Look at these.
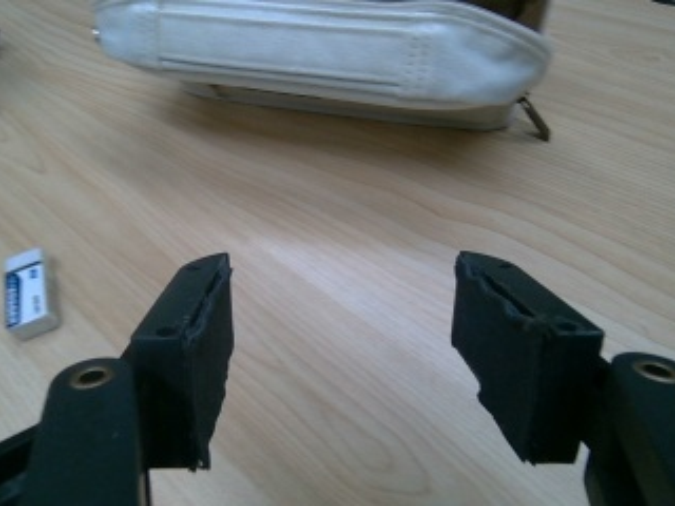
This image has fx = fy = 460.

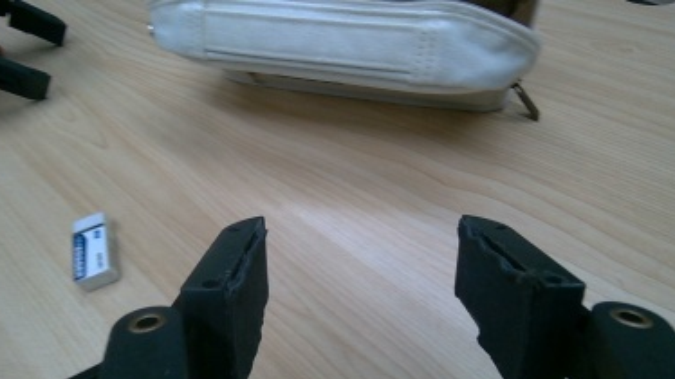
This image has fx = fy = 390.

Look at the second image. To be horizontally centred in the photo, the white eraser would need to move right.
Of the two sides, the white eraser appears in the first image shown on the left.
